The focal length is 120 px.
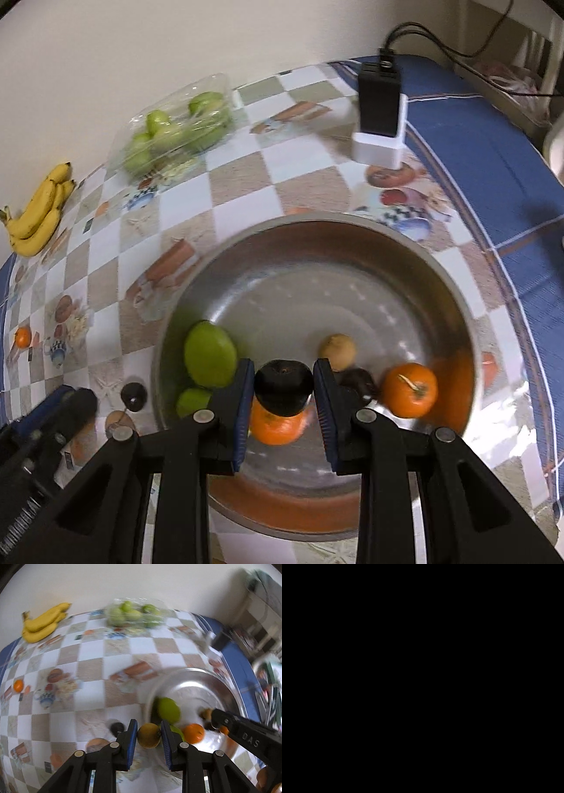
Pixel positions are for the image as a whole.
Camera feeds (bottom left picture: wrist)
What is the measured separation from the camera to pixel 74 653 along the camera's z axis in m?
0.273

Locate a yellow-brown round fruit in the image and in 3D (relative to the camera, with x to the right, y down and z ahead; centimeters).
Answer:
[148, 737], at (0.7, 5.8, 10.6)

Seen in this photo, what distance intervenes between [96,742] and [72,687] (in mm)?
127

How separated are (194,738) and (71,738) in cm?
22.8

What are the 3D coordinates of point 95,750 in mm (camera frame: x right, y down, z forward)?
(-84, 127, 173)

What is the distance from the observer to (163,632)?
1.125ft

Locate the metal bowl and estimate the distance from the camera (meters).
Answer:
(207,679), 0.250 meters

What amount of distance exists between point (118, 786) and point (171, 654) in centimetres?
32.1

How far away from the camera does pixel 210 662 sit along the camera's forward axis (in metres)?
0.308

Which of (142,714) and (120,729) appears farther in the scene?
(142,714)

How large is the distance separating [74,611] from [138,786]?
0.578m

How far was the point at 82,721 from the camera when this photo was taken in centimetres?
19.7

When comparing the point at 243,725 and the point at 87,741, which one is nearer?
the point at 243,725

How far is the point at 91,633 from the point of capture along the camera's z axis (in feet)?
1.028

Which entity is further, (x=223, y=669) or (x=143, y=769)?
(x=223, y=669)

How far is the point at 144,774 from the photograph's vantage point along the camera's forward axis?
0.158 meters

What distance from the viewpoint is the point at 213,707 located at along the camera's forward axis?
0.773ft

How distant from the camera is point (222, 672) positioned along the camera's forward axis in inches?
11.54

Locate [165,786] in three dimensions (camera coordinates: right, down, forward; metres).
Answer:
(0.043, 0.197, 0.146)
